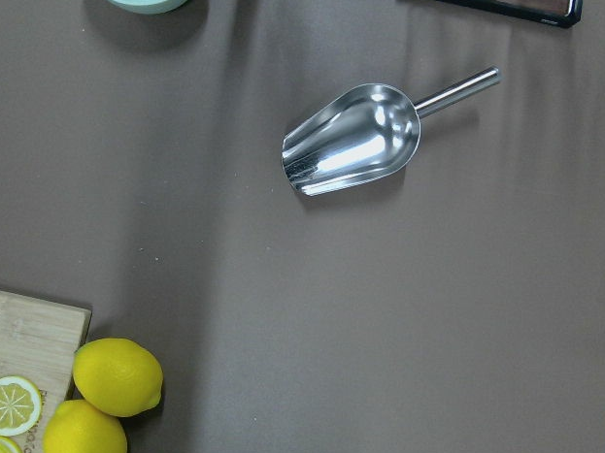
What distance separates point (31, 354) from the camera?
It's about 45.4 cm away.
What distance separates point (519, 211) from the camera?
It's about 50.9 cm away.
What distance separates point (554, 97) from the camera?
It's about 51.9 cm away.
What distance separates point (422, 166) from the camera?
It's about 50.5 cm away.
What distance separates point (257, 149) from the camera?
It's about 49.5 cm away.
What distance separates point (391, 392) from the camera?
It's about 49.0 cm away.
